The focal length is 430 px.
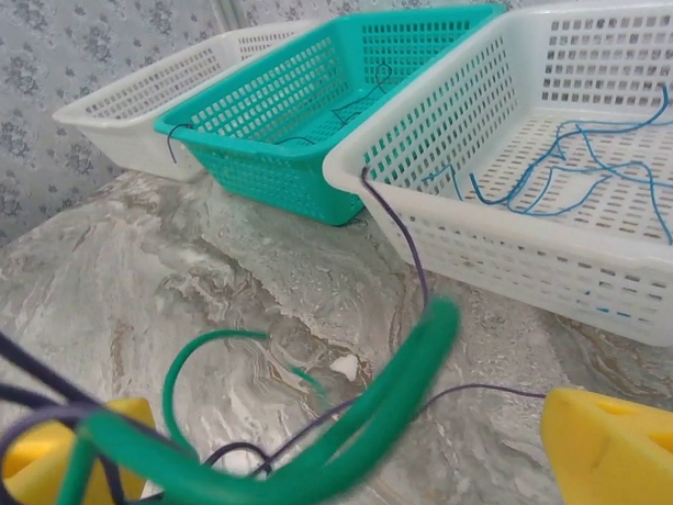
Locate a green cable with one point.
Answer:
(352, 438)

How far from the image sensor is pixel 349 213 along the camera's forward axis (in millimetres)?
404

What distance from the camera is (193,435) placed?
11.19 inches

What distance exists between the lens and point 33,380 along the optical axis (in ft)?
1.190

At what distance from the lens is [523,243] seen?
0.676 ft

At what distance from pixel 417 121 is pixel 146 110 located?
517 mm

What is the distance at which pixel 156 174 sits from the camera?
0.589 metres

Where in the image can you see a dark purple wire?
[406, 236]

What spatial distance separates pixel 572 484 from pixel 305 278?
0.988 ft

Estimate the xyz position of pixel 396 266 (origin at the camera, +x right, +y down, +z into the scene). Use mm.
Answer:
(50, 11, 357)

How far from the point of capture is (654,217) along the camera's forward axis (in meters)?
0.317

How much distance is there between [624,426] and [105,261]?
50.6 centimetres

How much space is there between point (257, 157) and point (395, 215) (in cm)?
14.7

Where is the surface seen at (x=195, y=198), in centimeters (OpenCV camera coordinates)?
(-17.5, -6.8, 53.5)

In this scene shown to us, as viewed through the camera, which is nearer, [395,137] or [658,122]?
[395,137]

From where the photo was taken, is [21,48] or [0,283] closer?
[0,283]

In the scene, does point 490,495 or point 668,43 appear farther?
point 668,43

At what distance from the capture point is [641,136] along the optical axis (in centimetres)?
39.5

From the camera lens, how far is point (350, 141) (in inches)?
12.41
